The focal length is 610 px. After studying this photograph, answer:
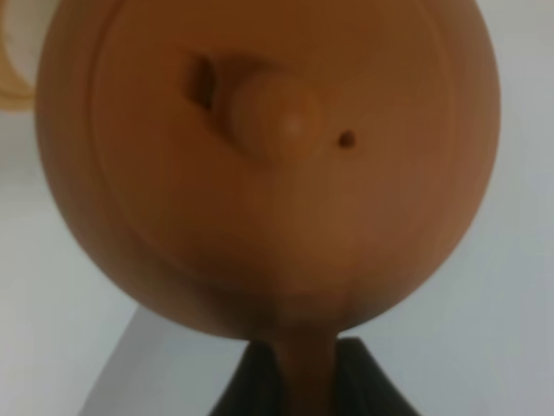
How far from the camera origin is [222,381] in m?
0.440

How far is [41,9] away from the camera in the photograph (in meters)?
0.167

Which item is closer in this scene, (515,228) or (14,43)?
(14,43)

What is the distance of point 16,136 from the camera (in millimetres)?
211

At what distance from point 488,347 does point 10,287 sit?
0.938 feet

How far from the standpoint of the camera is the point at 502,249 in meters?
0.379

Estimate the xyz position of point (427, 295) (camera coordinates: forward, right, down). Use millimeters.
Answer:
(388, 95, 55)

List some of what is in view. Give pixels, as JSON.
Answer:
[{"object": "teapot", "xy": [267, 139]}]

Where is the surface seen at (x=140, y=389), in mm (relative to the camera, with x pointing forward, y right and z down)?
(465, -103, 137)

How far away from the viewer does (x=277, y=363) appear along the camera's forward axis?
0.342 ft

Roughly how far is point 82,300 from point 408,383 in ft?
0.699

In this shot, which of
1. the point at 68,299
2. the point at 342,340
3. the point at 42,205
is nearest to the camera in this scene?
the point at 342,340

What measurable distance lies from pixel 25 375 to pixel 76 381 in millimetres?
78

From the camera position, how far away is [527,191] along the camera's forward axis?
0.370 metres

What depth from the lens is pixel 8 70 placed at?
0.177 m

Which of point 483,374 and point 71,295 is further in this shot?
point 483,374

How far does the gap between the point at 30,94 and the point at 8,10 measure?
0.102 ft

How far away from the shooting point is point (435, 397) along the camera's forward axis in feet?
1.319
